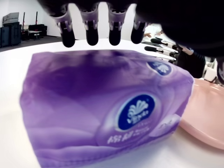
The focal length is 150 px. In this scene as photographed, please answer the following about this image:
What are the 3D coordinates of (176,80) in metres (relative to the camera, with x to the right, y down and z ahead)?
(0.043, -0.003, 0.089)

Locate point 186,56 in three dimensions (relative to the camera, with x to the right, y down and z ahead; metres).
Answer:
(0.152, -0.057, 0.262)

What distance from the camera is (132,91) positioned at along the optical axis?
0.229 ft

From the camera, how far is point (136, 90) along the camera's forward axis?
0.233ft

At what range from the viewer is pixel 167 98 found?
0.084 m

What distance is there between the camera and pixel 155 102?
7.8 centimetres

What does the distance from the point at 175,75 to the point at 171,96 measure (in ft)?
0.050

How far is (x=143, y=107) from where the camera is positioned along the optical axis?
0.074 m

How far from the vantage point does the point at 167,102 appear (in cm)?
8.5

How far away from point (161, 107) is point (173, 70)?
2.8 cm

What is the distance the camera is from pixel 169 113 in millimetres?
93

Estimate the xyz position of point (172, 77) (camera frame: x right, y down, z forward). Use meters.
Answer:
(0.039, -0.005, 0.088)

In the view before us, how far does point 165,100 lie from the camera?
83 millimetres

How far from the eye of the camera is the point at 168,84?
0.277 ft
